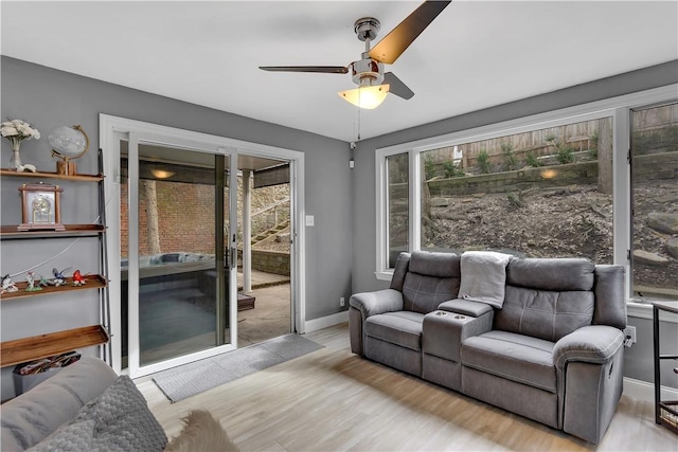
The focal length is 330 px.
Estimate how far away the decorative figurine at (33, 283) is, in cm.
222.1
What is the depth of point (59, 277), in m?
2.332
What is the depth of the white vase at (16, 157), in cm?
218.8
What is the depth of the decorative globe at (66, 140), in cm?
232.2
